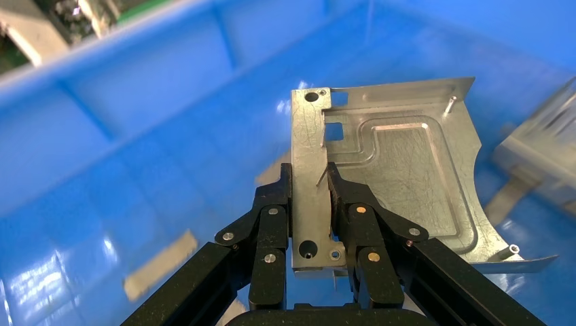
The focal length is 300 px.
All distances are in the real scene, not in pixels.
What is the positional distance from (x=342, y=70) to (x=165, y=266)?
251 mm

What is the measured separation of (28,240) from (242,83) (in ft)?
0.764

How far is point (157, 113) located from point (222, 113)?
63mm

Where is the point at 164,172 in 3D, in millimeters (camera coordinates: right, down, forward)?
(-111, 5, 262)

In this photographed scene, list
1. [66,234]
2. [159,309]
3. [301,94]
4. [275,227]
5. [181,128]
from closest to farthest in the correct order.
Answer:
[159,309] → [275,227] → [301,94] → [66,234] → [181,128]

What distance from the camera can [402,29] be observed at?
346 millimetres

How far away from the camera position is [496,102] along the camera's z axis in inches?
10.70

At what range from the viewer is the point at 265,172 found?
251 mm

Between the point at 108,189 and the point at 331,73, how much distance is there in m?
0.244

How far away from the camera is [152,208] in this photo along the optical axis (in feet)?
0.795

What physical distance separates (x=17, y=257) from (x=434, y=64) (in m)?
0.414

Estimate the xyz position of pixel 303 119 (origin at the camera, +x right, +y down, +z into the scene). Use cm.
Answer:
(0.9, -2.9, 18.0)

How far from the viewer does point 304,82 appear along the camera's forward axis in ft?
1.019

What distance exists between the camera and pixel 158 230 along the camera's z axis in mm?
231

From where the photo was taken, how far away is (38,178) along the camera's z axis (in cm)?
25.2

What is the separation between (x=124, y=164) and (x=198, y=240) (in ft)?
0.365

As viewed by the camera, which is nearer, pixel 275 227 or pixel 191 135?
pixel 275 227

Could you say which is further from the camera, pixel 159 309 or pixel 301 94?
pixel 301 94

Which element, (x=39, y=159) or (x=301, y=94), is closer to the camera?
(x=301, y=94)

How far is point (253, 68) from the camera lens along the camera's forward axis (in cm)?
33.1

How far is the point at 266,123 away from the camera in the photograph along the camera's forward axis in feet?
0.927

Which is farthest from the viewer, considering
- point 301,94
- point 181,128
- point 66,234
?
point 181,128

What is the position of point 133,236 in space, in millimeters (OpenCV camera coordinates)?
(-121, 55, 230)
